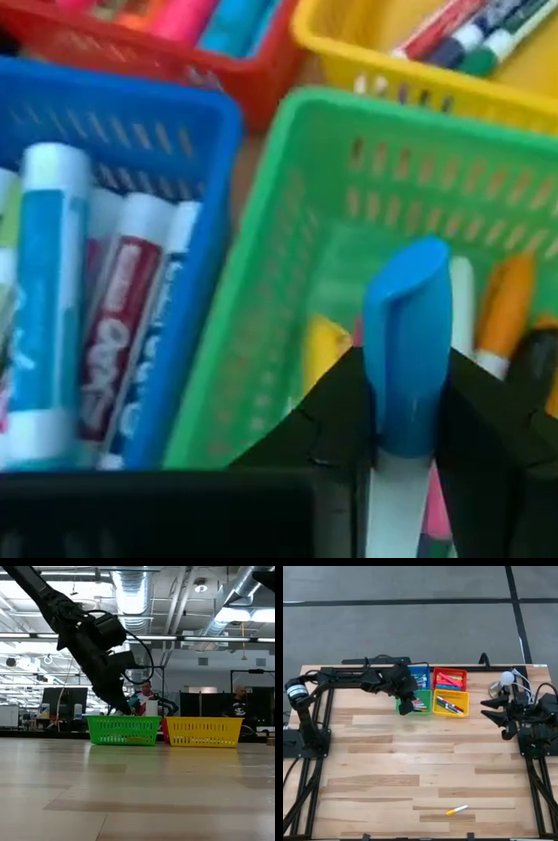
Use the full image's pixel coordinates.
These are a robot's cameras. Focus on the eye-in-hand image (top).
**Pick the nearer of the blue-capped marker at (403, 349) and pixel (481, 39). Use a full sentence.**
In the comparison between the blue-capped marker at (403, 349) and pixel (481, 39), the closer to the camera is the blue-capped marker at (403, 349).

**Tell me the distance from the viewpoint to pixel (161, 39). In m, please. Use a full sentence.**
From the lens, pixel (161, 39) is about 0.151 m away.

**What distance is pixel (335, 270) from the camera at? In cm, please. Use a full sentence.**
The distance between the lens and pixel (335, 270) is 17.9 cm.

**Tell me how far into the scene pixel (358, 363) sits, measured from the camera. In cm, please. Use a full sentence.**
Pixel (358, 363) is at a depth of 9.2 cm.

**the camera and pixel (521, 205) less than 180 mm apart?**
yes

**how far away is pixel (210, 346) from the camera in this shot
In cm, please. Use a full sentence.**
Looking through the camera, pixel (210, 346) is about 12.1 cm away.

